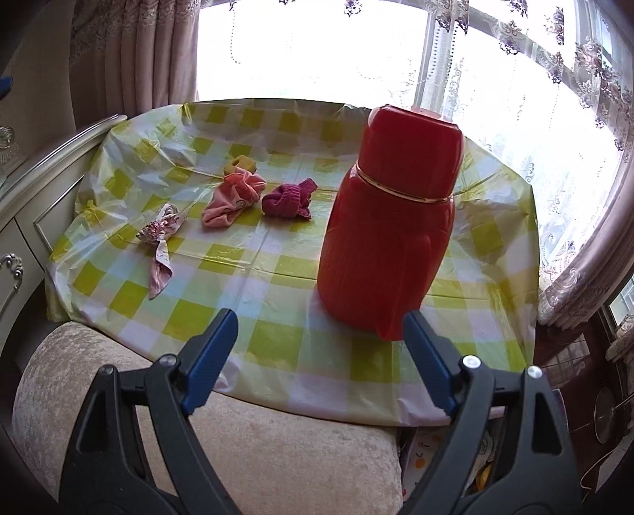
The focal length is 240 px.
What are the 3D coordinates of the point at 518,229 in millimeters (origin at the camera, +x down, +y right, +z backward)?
(-29, 327, -304)

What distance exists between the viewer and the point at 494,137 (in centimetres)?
56.3

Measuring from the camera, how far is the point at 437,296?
0.318 metres

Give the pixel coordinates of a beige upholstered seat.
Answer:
(257, 455)

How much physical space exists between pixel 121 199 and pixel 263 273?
380mm

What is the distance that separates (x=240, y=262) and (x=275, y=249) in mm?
58

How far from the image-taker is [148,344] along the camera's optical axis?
0.221 m

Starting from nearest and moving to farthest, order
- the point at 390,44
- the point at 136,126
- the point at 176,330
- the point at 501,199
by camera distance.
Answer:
1. the point at 176,330
2. the point at 501,199
3. the point at 136,126
4. the point at 390,44

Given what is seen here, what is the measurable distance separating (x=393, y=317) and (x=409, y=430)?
0.503 feet

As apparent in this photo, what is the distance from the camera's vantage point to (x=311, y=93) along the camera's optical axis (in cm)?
63.1

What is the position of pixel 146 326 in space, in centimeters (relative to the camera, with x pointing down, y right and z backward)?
(10.0, -21.9, -23.7)

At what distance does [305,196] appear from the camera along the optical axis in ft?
1.384

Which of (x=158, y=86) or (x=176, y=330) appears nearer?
(x=176, y=330)

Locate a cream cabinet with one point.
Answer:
[35, 190]

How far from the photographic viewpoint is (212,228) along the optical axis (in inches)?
15.29

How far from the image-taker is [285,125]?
57.8cm

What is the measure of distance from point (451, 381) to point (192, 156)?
656mm

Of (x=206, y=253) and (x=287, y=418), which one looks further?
(x=206, y=253)

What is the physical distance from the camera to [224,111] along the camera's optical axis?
1.876ft

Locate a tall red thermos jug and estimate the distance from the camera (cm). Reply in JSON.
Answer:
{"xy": [392, 222], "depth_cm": 18.6}
